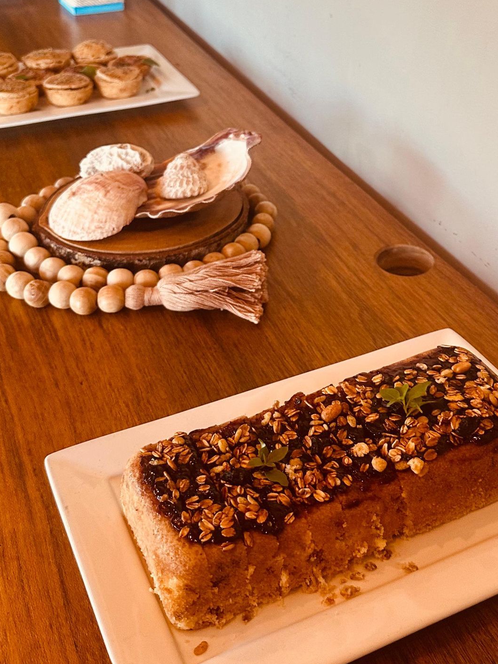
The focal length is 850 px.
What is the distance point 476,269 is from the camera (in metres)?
0.96

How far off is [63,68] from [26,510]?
2.61 feet

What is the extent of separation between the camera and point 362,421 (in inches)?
25.0

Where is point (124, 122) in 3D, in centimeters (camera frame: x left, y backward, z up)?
(18, -122, 30)

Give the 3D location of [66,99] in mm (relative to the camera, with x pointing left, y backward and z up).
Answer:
(255, -1193, 328)

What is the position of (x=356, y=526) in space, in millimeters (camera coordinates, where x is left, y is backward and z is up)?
(-75, -596, -134)

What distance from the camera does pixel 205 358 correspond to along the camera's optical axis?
2.69 feet

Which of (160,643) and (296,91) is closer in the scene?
(160,643)

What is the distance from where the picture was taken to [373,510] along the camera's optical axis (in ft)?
1.96

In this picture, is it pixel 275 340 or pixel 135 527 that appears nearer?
pixel 135 527

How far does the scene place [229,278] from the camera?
863 millimetres

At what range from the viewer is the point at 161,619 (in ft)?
1.89

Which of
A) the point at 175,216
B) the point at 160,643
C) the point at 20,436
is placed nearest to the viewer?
the point at 160,643

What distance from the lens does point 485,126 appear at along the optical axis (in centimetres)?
87

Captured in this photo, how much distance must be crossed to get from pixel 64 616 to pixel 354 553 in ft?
0.67

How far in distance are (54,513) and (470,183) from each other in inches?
21.8

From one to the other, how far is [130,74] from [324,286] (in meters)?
0.51

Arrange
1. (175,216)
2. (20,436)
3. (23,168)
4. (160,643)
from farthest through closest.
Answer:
1. (23,168)
2. (175,216)
3. (20,436)
4. (160,643)

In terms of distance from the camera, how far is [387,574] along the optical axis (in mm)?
601

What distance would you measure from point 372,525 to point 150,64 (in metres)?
0.90

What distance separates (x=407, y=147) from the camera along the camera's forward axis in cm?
102

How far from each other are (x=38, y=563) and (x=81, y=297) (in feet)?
0.99

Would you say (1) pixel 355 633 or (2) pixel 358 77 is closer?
(1) pixel 355 633
